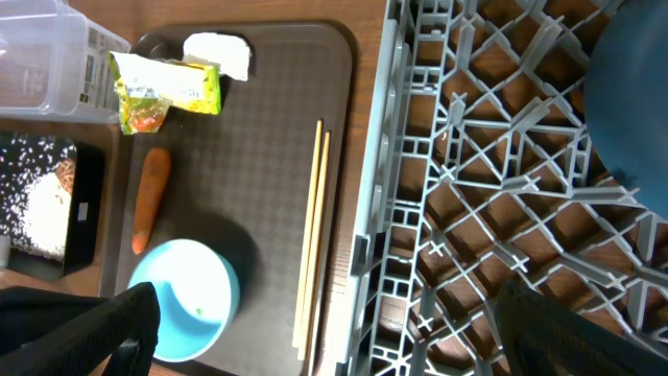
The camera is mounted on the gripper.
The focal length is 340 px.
1. What's the depth to pixel (x=538, y=93)? I need it in centimeters.
29.7
2. From the camera, how far is pixel (x=301, y=248)? I need it in centimeters.
36.2
3. Based on this photo, what's the distance between pixel (x=518, y=163) and pixel (x=413, y=143)? I need it in centimeters.
9.2
4. For this image, determine the depth of pixel (x=518, y=163). I need it in centimeters.
29.1
5. Work out whether pixel (x=413, y=143) or pixel (x=118, y=334) is the more distant one.
pixel (x=413, y=143)
6. Of pixel (x=582, y=287) and pixel (x=612, y=171), which is a longer way from the camera?
pixel (x=582, y=287)
